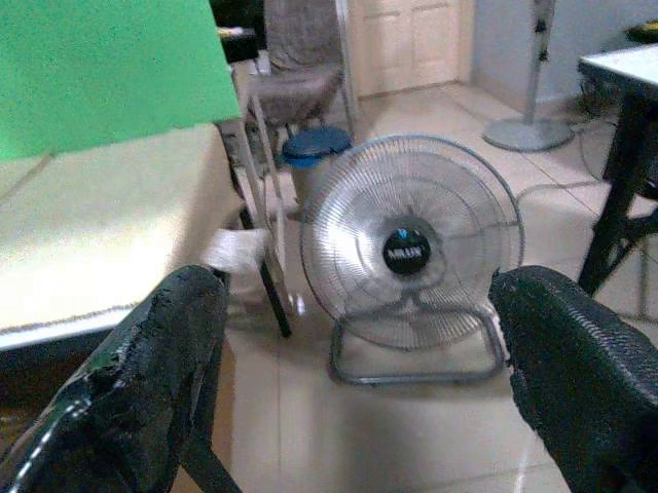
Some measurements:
Input: does the surface at x=72, y=109 sit closer to the lens than the surface at x=432, y=465 does
Output: yes
Input: Checking: how far is the surface at x=342, y=304 from my camera right now (meters)?
Output: 0.837 metres
Input: Estimate depth: the surface at x=367, y=274. Answer in meters.
Output: 0.799 metres
Input: The surface at x=406, y=304 — depth (meters)?
Output: 0.814 metres
Input: What distance separates the surface at x=468, y=362 from the camera (meters)?
Output: 0.882 metres
Input: Please verify whether the lens is less than 1 metre from the surface at x=427, y=149.
Output: yes
Input: Now find how far the surface at x=406, y=304 is from the surface at x=342, y=304. Answer in meters.
Output: 0.126 metres
Input: How far is the surface at x=427, y=149 located from the surface at x=367, y=274 (meters)?
Output: 0.260 metres
